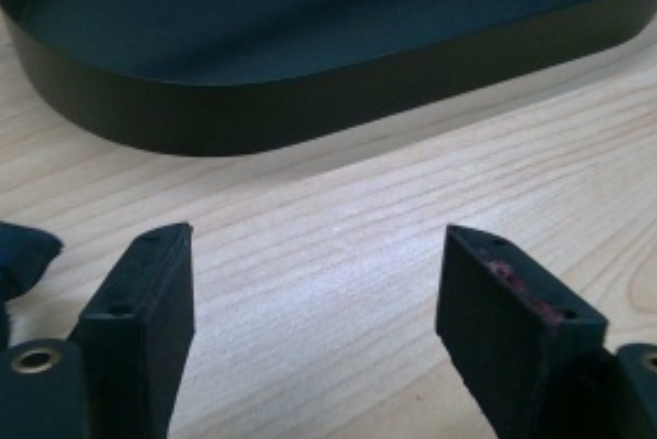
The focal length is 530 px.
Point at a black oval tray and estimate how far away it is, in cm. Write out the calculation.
Pixel: (212, 47)
Opposite edges: (18, 47), (606, 47)
Size in the image = 606 − 18 = 588 px
Physical size ≈ 22.2 cm
Depth = focal length × physical size ÷ size in the image = 530 × 22.2 ÷ 588 = 20.0 cm
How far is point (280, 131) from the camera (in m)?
0.171
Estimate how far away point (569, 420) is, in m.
0.072
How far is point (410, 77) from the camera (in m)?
0.176
